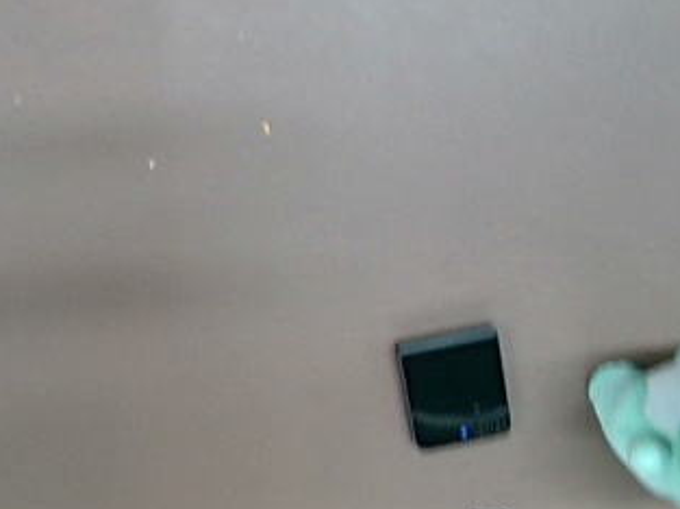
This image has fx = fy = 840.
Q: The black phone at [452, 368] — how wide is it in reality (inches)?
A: About 2.8 in.
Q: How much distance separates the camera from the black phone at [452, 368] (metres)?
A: About 0.600 m.
